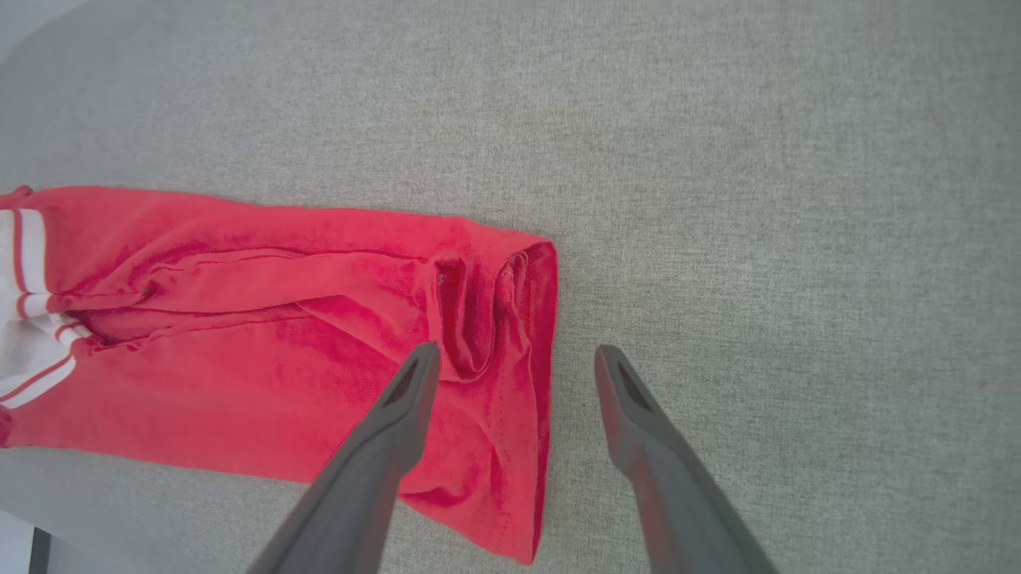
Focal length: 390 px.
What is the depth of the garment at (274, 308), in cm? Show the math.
Real size ≈ 12.7 cm
Edges: (260, 475), (284, 206)
Apparent size = √((284 − 260)² + (475 − 206)²) = 270 px
Depth = focal length × real size ÷ apparent size = 390 × 12.7 ÷ 270 = 18.3 cm
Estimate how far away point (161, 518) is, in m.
0.21
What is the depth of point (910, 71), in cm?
14.8
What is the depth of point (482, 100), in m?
0.19
